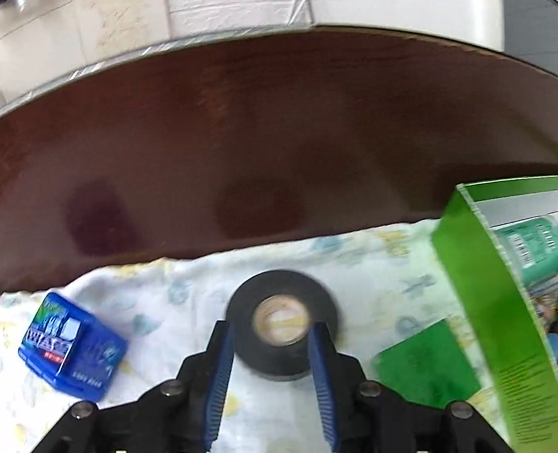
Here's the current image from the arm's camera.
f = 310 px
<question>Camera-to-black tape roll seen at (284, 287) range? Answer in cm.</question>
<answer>20.4 cm</answer>
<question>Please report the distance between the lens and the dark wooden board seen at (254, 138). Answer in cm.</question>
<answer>15.4 cm</answer>
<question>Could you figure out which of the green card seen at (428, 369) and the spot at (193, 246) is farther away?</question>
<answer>the spot at (193, 246)</answer>
